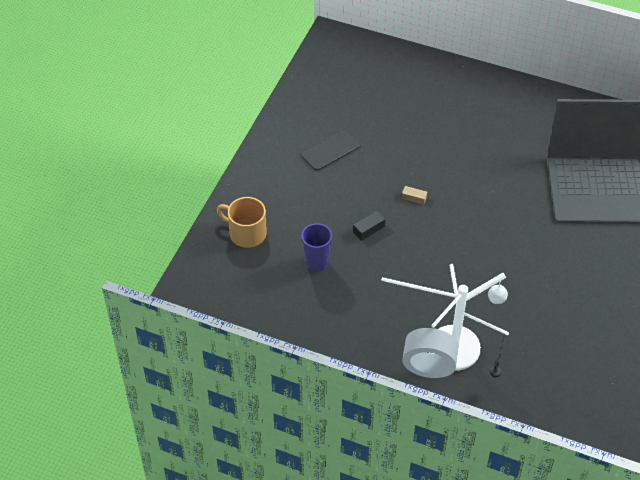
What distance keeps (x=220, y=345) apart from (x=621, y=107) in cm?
114.1

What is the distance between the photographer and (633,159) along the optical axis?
314.6cm

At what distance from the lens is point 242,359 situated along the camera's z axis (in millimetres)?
2645

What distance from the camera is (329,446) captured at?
2787 millimetres

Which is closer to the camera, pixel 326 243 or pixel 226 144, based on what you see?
pixel 326 243

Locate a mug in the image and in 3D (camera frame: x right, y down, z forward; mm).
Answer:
(245, 221), at (-178, -44, 3033)

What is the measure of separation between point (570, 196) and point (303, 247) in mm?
678

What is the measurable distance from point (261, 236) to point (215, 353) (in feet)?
1.334

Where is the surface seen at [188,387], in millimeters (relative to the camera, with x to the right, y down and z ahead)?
(-294, 330, 2836)

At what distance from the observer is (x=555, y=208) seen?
3.049m

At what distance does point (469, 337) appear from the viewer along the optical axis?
281.8 cm

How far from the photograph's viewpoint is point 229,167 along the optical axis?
10.316 feet

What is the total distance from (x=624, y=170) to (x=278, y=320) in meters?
0.951

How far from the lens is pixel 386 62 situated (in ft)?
11.066

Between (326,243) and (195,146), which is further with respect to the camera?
(195,146)

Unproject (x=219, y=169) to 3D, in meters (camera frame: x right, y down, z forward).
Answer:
(-0.330, -0.231, 4.159)

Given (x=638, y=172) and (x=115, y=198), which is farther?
(x=115, y=198)

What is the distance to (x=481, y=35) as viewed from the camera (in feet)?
10.863
